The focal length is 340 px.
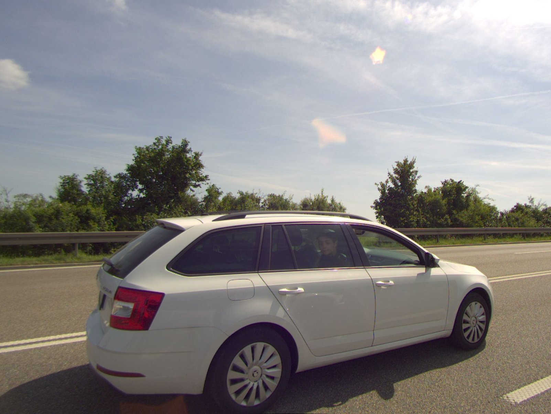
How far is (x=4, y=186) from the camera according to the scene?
11807mm

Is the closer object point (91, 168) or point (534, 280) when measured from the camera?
point (534, 280)

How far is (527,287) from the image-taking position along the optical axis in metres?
6.63

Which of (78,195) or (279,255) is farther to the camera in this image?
(78,195)

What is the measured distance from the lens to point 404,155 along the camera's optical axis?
68.3 ft

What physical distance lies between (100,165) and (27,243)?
13.4 metres

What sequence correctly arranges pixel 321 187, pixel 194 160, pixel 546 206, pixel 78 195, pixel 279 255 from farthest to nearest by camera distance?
pixel 546 206
pixel 321 187
pixel 194 160
pixel 78 195
pixel 279 255

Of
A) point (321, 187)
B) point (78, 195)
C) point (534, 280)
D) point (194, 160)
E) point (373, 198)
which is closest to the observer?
point (534, 280)

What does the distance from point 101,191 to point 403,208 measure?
51.6 ft

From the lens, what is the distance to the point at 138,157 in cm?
1510

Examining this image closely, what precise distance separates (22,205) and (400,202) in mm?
17922

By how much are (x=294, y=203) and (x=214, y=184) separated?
4129 mm

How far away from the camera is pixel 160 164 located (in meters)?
15.2

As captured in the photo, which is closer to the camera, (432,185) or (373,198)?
(373,198)

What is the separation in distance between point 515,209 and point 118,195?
2633 cm

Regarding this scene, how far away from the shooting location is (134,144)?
51.3ft

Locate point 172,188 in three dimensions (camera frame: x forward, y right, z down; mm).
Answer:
(15050, -4479, -786)

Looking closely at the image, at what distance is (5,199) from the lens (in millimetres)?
11862

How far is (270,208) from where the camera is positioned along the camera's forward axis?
52.6ft

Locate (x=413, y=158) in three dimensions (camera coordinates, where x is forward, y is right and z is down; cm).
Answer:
(2073, 861, -287)

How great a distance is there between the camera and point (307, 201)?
17.7 metres

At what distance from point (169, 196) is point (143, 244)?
13047mm

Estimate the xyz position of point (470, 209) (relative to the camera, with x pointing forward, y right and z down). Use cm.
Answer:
(2129, 1261, 17)
